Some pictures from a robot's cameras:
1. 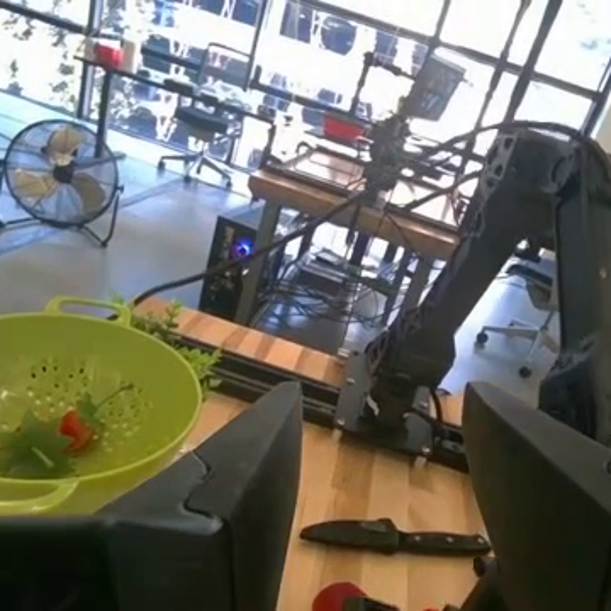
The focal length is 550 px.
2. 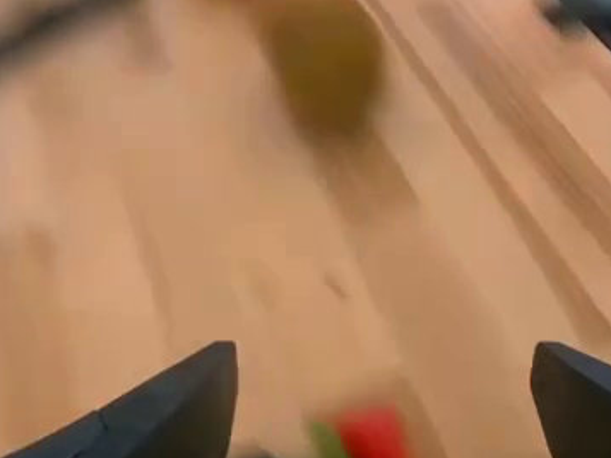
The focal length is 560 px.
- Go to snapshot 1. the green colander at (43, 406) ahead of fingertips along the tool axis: 200mm
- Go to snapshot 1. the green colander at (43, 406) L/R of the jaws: left
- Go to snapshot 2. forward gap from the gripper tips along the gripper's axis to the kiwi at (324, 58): 190mm
